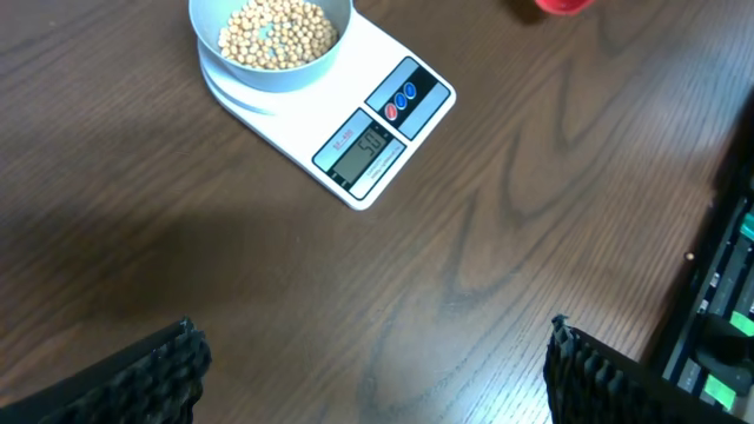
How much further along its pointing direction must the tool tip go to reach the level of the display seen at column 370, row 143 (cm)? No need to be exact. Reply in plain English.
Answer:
Measured along the approach axis, the fingertips are short of the display seen at column 370, row 143 by 26 cm.
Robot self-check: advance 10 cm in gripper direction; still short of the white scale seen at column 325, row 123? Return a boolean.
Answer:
True
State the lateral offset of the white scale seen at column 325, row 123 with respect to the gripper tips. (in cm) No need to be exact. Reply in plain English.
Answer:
To be in line with the white scale seen at column 325, row 123, the fingertips should slide 5 cm left.
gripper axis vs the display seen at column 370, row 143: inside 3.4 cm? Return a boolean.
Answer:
True
